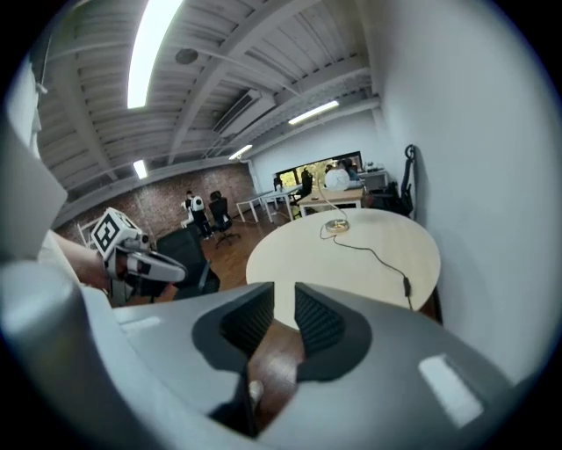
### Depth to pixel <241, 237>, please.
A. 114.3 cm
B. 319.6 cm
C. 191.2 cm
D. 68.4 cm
B. 319.6 cm

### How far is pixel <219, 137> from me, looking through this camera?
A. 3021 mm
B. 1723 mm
A. 3021 mm

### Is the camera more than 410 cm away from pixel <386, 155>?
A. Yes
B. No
B. No

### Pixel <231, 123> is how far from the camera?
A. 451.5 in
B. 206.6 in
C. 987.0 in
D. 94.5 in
D. 94.5 in

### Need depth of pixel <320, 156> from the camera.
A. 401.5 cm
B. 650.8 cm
A. 401.5 cm

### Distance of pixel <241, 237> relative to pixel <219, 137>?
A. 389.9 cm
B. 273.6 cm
B. 273.6 cm

